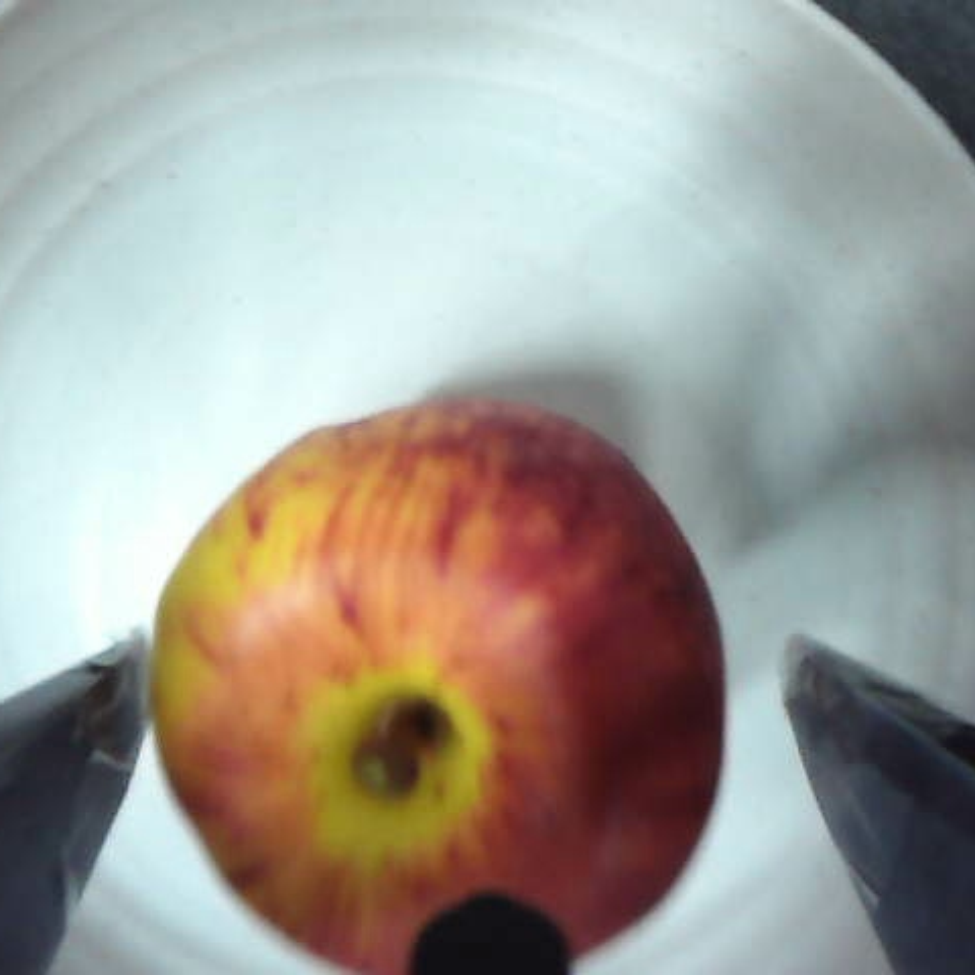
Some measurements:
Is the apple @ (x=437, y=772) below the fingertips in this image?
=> Yes
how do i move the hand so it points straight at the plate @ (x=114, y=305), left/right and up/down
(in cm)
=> left 6.2, up 4.4
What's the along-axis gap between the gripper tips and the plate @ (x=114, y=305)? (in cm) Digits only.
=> 4.4
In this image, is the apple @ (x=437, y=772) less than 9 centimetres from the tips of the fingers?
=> Yes
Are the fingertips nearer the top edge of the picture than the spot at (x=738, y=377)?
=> No
